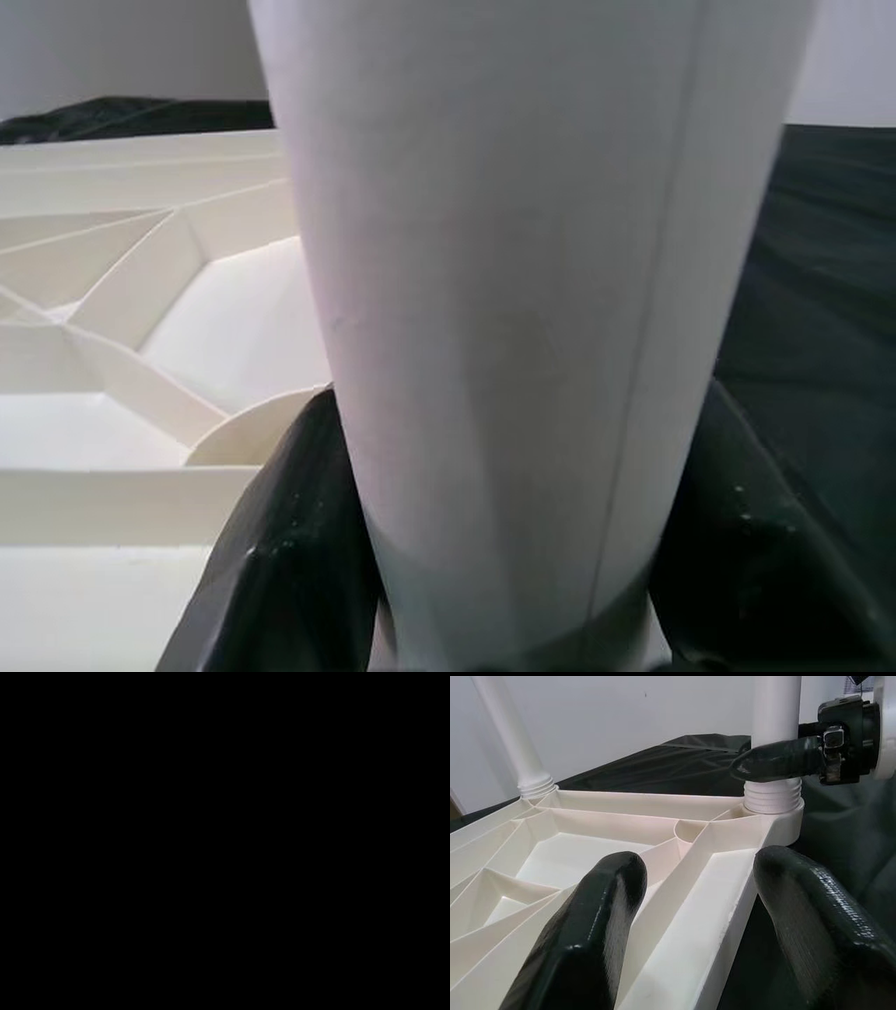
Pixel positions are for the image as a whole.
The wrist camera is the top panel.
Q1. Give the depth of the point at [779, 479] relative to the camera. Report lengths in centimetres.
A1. Around 5.7 centimetres.

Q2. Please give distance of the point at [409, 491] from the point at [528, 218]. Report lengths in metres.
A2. Around 0.028 metres.

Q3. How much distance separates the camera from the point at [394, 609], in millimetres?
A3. Around 65 millimetres.

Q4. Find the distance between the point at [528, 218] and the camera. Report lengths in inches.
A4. Around 1.8 inches.

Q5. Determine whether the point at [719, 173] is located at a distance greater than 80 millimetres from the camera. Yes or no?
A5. No.

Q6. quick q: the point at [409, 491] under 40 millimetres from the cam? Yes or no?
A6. No.

